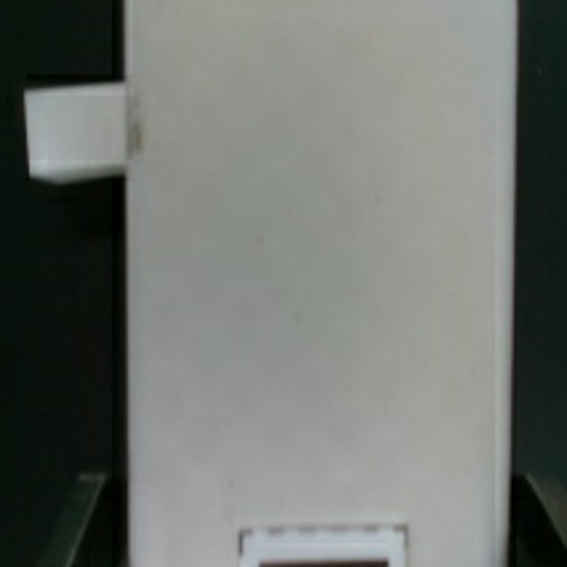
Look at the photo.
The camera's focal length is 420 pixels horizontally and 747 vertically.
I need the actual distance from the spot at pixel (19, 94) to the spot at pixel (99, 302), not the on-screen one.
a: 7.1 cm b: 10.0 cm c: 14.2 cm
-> a
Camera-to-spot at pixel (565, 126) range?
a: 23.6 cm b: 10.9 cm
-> a
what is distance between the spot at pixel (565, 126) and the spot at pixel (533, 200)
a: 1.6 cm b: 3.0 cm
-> b
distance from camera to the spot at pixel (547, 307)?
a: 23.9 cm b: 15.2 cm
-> a
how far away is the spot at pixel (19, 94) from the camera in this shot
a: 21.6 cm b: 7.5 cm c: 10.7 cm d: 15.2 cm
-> a
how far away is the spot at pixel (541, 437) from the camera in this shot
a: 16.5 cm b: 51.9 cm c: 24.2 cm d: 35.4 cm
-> c
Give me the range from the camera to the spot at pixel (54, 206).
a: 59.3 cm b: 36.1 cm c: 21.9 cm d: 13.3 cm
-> c
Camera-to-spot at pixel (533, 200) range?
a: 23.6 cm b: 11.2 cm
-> a
